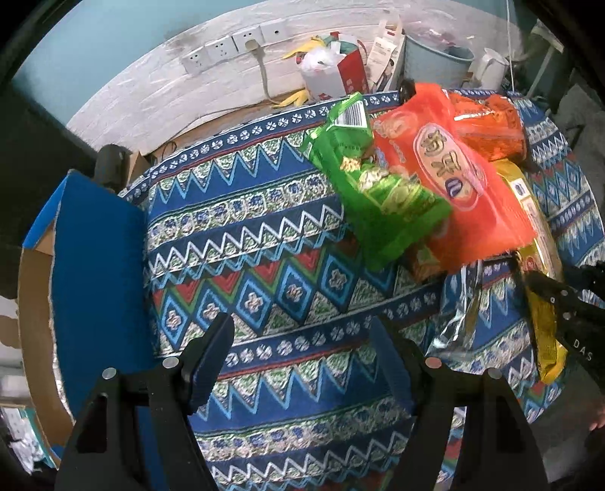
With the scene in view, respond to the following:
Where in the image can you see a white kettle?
[487,68]

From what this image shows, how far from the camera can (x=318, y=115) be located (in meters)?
0.205

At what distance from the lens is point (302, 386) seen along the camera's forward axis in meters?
0.160

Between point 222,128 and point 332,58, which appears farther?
point 222,128

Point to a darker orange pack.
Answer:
(491, 125)

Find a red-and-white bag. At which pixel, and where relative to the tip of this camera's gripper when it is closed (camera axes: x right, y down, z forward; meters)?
[340, 72], offset (0.098, -0.486, 0.308)

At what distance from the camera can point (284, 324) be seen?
0.175m

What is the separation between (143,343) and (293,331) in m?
0.145

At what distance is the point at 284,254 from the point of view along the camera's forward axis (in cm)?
19.1

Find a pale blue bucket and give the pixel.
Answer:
(435,62)

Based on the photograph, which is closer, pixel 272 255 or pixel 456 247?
pixel 456 247

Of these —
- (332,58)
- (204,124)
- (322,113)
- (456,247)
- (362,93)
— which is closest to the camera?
(456,247)

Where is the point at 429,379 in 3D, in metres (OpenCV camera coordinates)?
(0.045, 0.043, 0.063)

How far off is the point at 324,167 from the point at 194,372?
0.524 feet

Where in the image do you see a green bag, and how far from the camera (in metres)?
(374, 181), 0.134 metres

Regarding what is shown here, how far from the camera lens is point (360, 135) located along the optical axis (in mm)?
150

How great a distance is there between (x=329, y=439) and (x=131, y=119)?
0.976m

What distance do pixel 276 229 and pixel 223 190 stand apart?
2.64 inches

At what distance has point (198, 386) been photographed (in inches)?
2.61

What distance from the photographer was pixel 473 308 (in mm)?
137

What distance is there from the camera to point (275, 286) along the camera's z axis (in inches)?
7.26

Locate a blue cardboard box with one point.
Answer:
(98, 272)

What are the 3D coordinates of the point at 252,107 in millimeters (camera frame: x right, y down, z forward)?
(-179, -537, 712)
